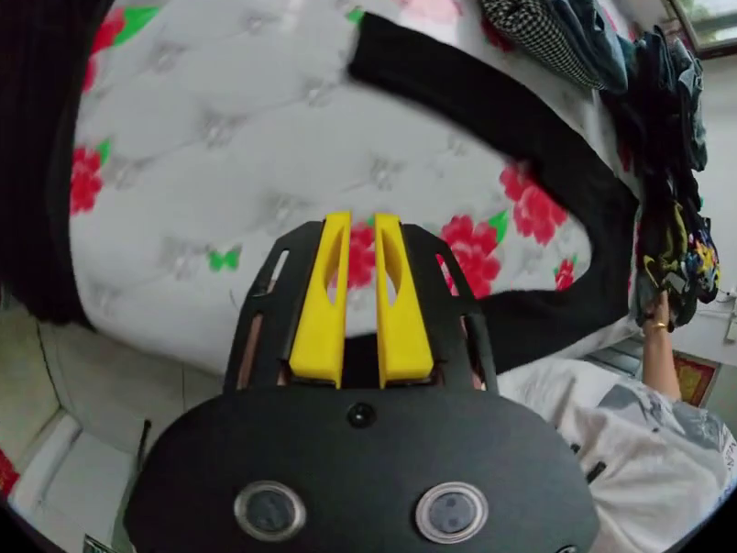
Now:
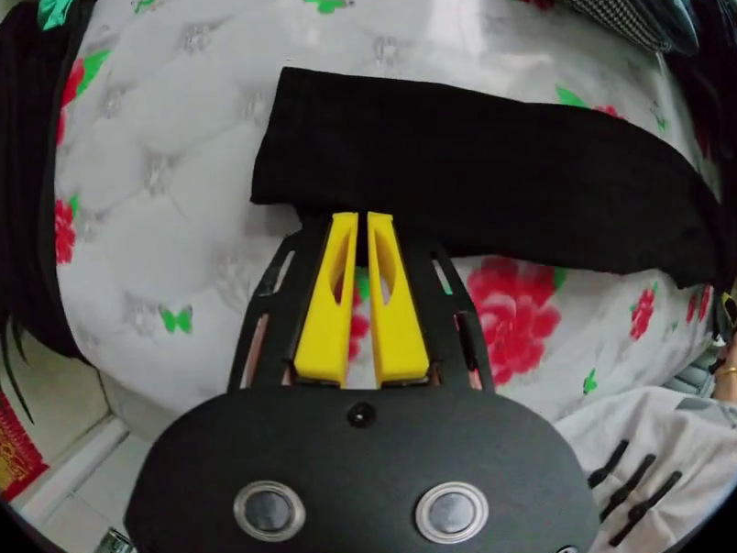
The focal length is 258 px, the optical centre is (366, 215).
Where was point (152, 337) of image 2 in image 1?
[192, 275]
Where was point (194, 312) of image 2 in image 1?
[243, 247]
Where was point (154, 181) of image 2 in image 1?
[213, 135]
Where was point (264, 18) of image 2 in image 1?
[314, 24]
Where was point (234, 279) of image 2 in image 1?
[283, 218]
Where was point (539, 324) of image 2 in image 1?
[487, 265]
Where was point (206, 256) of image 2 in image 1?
[260, 199]
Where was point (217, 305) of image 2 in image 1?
[266, 240]
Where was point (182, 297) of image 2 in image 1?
[232, 235]
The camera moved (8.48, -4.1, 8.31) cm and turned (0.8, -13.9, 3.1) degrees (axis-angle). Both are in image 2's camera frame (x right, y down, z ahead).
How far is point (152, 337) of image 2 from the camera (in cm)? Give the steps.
Same point in image 1: (192, 275)
Lens distortion: too large to triangulate
Estimated depth ~ 17.5 cm
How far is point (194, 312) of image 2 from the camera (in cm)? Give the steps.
Same point in image 1: (243, 247)
Lens distortion: too large to triangulate
Estimated depth ~ 18.2 cm
